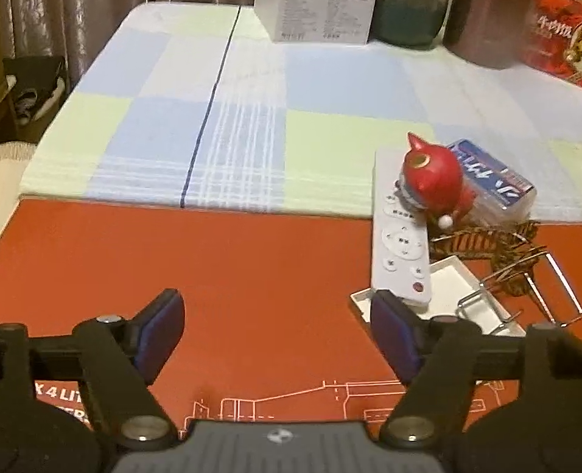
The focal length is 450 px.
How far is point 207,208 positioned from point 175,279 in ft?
0.224

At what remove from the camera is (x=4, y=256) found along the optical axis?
0.261m

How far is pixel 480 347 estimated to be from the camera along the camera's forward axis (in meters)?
0.091

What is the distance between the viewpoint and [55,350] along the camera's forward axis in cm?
8.7

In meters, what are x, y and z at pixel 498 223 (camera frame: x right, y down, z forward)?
(0.155, -0.007, 0.316)

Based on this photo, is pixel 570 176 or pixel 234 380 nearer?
pixel 234 380

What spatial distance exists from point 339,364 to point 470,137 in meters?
0.297

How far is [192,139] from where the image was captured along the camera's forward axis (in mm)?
370

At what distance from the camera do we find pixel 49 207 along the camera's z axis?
29.9 centimetres

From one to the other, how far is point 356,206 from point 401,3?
357mm

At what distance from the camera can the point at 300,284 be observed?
280mm

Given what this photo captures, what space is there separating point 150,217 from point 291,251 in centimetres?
10.0

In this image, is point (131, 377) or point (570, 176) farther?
point (570, 176)

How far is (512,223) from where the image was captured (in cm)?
31.9

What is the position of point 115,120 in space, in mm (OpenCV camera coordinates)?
(-158, -102, 379)

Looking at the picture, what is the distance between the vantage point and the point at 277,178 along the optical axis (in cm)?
34.8

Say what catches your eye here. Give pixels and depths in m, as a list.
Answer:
- red counter (229, 263): 0.285 m

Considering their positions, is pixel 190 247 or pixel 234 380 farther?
pixel 190 247
